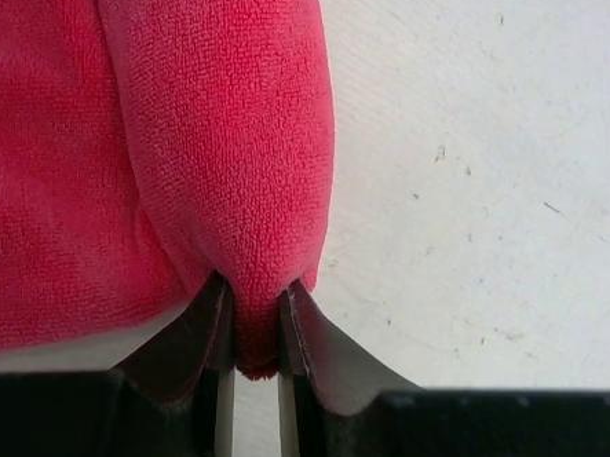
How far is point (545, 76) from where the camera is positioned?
241 millimetres

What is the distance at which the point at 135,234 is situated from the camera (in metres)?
0.157

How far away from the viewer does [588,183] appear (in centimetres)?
25.3

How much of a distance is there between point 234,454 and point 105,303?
0.069 metres

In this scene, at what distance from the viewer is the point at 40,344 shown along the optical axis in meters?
0.152

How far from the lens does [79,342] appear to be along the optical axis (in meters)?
0.157

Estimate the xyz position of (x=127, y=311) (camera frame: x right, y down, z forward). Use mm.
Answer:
(-53, 25, 157)

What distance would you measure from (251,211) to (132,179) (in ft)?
0.152

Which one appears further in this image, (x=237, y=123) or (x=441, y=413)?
(x=237, y=123)

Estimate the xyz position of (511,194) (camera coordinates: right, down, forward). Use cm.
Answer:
(8.6, -1.4, 23.2)

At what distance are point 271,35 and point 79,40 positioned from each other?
0.056 m

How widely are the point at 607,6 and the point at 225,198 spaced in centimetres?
22.5

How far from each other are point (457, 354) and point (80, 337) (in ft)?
0.471

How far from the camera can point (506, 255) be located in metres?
0.231

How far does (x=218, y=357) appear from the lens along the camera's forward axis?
9.1 cm

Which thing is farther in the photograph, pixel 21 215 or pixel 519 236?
pixel 519 236

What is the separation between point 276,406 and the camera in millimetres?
186

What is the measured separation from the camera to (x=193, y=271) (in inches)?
5.77

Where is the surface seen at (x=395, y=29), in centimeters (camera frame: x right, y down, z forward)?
(3.4, -7.5, 20.7)

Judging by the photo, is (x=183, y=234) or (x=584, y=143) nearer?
(x=183, y=234)

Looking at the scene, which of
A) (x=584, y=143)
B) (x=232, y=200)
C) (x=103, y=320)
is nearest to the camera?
(x=232, y=200)

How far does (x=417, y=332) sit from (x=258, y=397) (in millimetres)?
68

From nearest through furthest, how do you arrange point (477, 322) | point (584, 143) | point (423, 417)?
point (423, 417) < point (477, 322) < point (584, 143)
